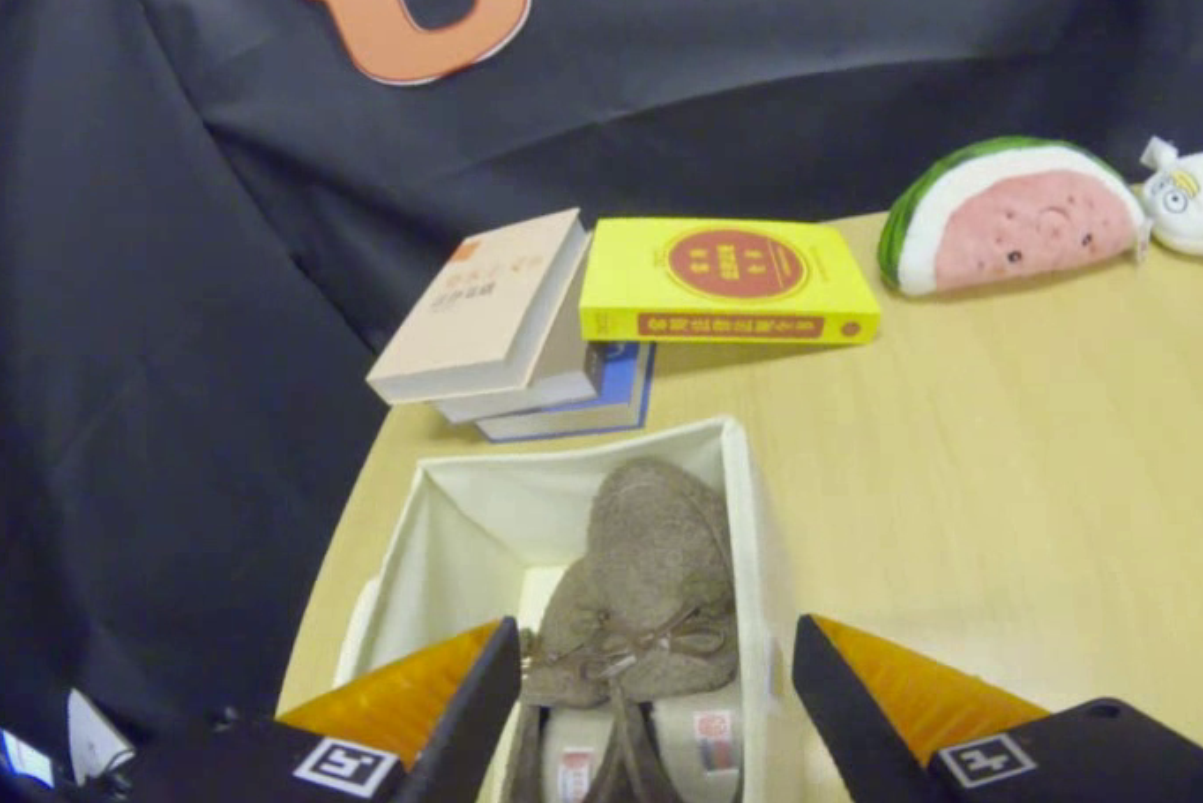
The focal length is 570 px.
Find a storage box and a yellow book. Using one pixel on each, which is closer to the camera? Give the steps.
Storage box: pixel (485, 542), depth ≈ 33.3 cm
Yellow book: pixel (690, 277), depth ≈ 49.3 cm
Comparison: 33.3 < 49.3
Answer: storage box
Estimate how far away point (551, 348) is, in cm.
47.2
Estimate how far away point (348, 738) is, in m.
0.073
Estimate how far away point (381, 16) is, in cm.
55.6
